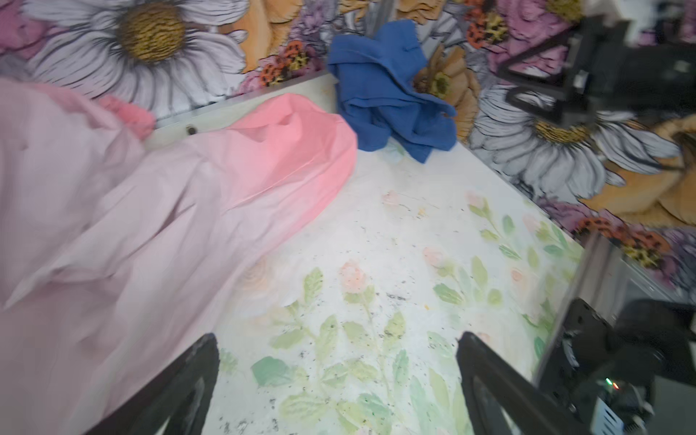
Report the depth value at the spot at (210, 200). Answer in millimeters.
314 mm.

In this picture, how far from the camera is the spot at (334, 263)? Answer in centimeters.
39.5 cm.

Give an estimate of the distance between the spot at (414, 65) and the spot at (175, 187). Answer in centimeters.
56.2 cm.

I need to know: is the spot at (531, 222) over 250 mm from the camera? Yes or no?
Yes.

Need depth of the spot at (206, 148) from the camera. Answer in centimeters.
34.0 cm.

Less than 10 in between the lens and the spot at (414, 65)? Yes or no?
No.

